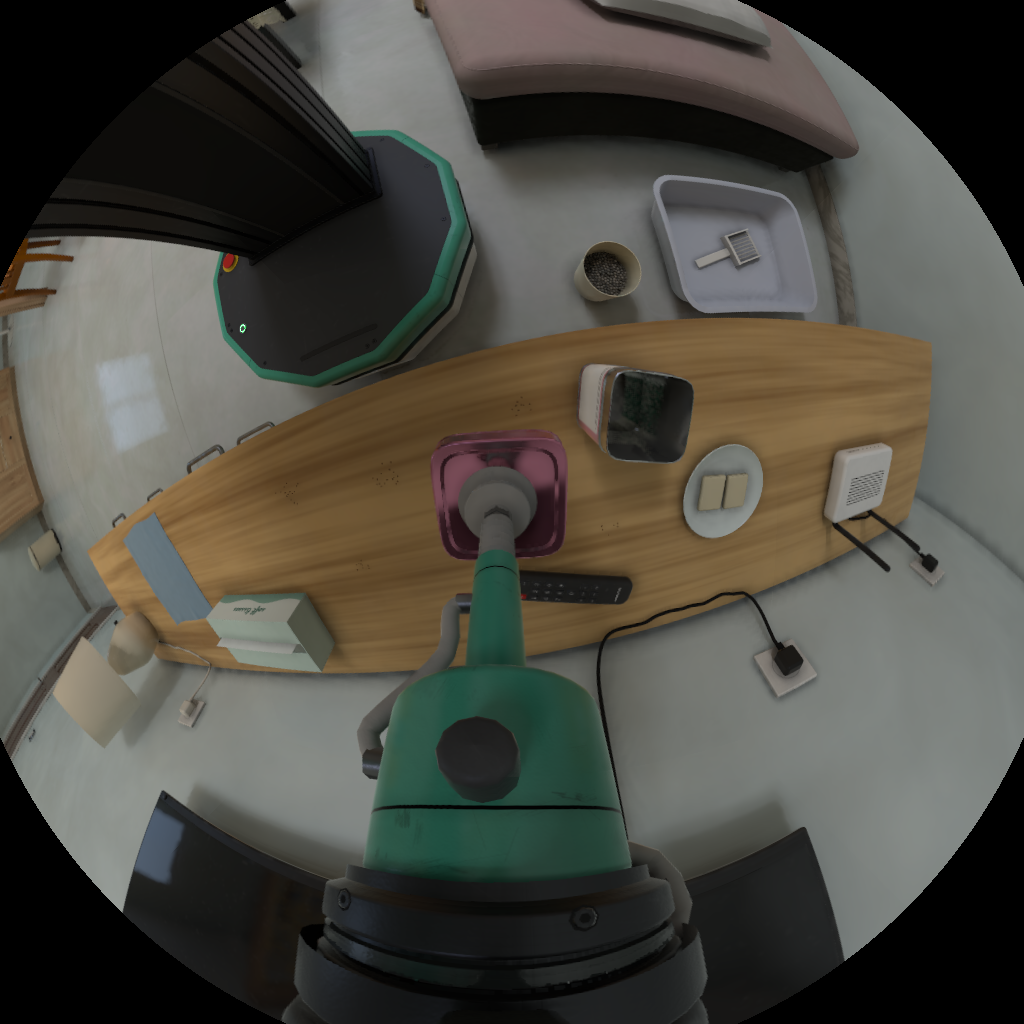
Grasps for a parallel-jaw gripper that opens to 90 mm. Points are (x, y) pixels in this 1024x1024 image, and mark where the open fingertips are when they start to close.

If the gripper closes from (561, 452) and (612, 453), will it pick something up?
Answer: No

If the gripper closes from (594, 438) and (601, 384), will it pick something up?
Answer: No

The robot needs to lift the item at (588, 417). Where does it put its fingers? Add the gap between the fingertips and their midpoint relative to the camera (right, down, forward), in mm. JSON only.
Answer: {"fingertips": [[575, 386], [620, 421]], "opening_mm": 51, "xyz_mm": [73, -91, 268]}

